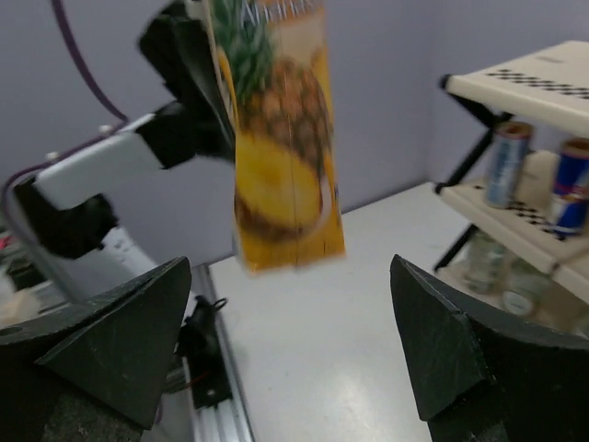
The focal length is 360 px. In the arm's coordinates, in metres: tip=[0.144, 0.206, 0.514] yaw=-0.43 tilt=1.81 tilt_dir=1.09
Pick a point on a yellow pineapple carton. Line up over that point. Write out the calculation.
Yellow pineapple carton: at (269, 50)
Spot straight below the gripper: below the picture
Error right in the picture ≈ -0.002 m
Error up in the picture ≈ 0.113 m
Picture right, in the arm's axes = (cos(yaw), sin(yaw)) = (cos(-0.43), sin(-0.43)) = (0.909, -0.417)
Picture up, in the arm's axes = (-sin(yaw), cos(yaw)) = (0.417, 0.909)
Move = error right × picture right + error up × picture up = -0.002 × (0.909, -0.417) + 0.113 × (0.417, 0.909) = (0.045, 0.104) m
New position = tip + move = (0.144, 0.206) + (0.045, 0.104) = (0.189, 0.310) m
Distance to move = √(0.045² + 0.104²) = 0.113 m
Lined up to begin with (within 0.02 m)? 0.113 ≥ 0.02, so no
